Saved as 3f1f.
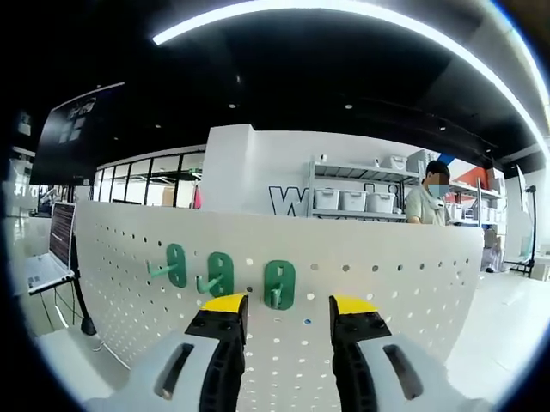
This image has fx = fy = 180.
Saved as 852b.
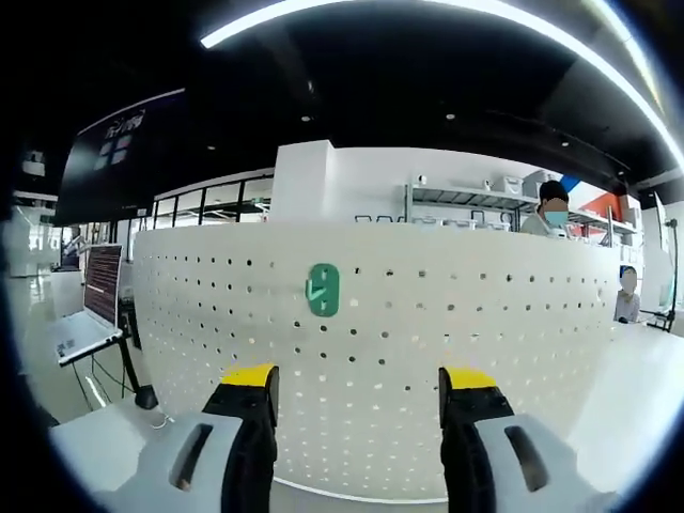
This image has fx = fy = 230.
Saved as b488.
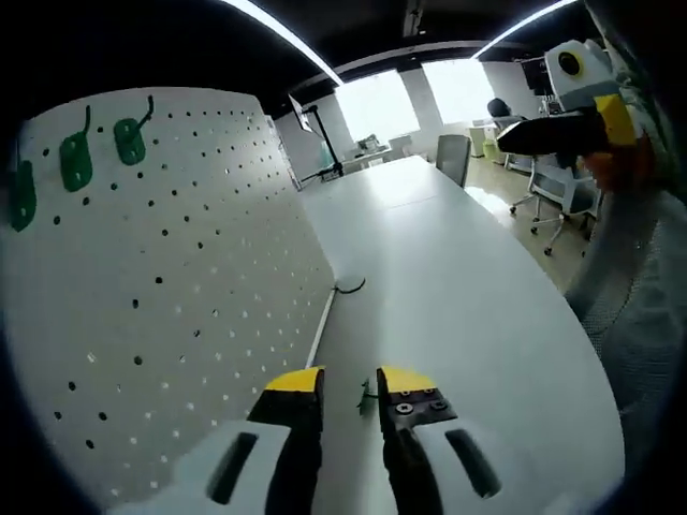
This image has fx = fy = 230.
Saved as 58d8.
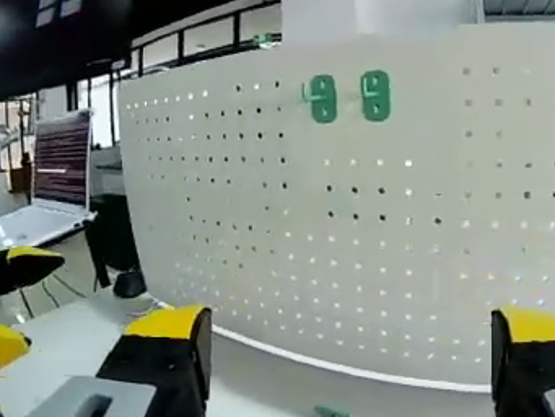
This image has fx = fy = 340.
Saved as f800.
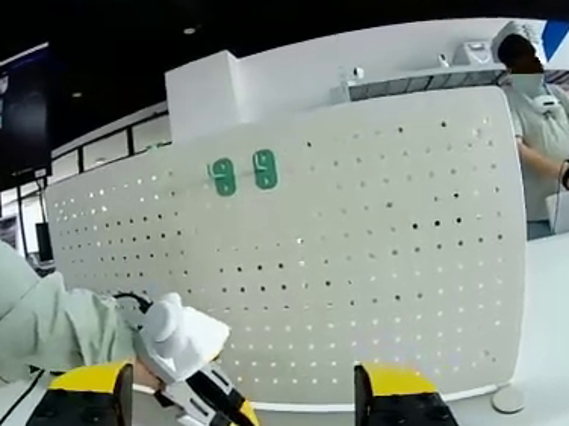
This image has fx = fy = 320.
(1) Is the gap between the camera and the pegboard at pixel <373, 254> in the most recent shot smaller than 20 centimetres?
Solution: Nope
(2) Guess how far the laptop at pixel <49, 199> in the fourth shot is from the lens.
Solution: Along the camera's viewing axis, the laptop at pixel <49, 199> in the fourth shot is 78.3 centimetres out.
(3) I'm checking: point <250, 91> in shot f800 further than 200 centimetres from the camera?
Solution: Yep
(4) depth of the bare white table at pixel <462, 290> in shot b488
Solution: The bare white table at pixel <462, 290> in shot b488 lies at roughly 29.6 centimetres from the camera.
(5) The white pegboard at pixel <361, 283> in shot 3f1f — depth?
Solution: The z-distance from the camera to the white pegboard at pixel <361, 283> in shot 3f1f is 13.3 centimetres.
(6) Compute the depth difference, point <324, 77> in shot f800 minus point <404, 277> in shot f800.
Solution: The range offset of point <324, 77> in shot f800 beyond point <404, 277> in shot f800 is 243.7 centimetres.
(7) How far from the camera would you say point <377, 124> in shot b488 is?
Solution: The camera is separated from point <377, 124> in shot b488 by 460.3 centimetres.
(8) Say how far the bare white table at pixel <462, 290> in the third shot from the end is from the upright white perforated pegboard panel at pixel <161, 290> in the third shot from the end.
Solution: The actual distance between the bare white table at pixel <462, 290> in the third shot from the end and the upright white perforated pegboard panel at pixel <161, 290> in the third shot from the end is close to 34.5 centimetres.
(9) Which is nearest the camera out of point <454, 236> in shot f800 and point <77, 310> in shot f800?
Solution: Comparing how far point <454, 236> in shot f800 and point <77, 310> in shot f800 are from the camera, the nearer is point <77, 310> in shot f800.
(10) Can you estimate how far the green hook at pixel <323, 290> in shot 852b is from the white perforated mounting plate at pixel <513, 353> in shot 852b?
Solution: As the crow flies, the white perforated mounting plate at pixel <513, 353> in shot 852b to the green hook at pixel <323, 290> in shot 852b is 18.2 centimetres.
